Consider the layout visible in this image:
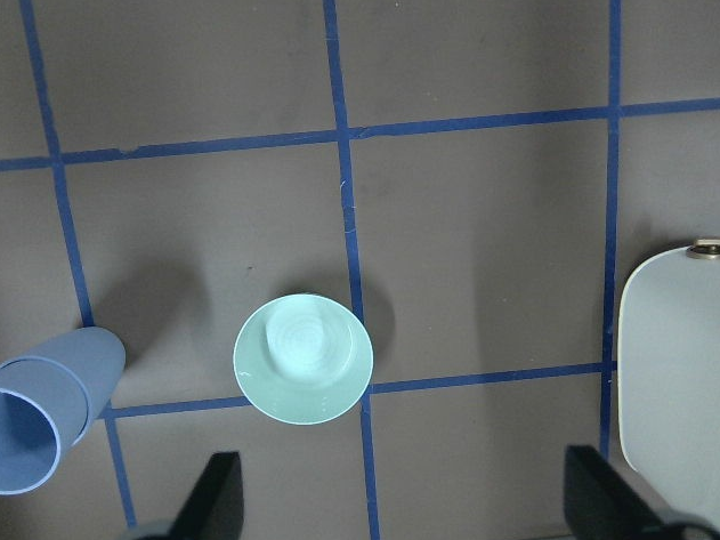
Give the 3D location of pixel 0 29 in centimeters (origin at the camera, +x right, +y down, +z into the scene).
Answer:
(-28.8, -19.3, 42.2)

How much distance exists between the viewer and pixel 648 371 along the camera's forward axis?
1.657ft

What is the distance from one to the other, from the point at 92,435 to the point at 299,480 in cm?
20.2

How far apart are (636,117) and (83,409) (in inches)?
19.90

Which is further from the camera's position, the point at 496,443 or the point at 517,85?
the point at 496,443

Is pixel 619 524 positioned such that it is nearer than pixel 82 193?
Yes

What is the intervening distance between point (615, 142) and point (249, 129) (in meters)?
0.317

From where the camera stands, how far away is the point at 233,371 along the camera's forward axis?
0.496 meters

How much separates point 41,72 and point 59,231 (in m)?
0.131

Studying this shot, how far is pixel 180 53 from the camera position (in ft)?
1.415

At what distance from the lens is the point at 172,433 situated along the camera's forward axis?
50.7 centimetres

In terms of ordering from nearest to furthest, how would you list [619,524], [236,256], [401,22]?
[619,524] → [401,22] → [236,256]

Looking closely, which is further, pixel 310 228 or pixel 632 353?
pixel 632 353

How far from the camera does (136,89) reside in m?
0.436

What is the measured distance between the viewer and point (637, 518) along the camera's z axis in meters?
0.110

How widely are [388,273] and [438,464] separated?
0.668 feet

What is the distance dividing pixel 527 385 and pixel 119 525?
425mm

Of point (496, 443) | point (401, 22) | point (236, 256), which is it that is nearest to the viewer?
point (401, 22)

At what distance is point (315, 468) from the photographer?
0.524 meters

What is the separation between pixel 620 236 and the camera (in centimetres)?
48.3

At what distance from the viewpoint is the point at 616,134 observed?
462 mm

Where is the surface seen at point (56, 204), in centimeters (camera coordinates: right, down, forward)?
(-26.1, -5.6, 45.4)

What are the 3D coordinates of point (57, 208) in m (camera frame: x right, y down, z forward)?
(-0.260, -0.053, 0.455)
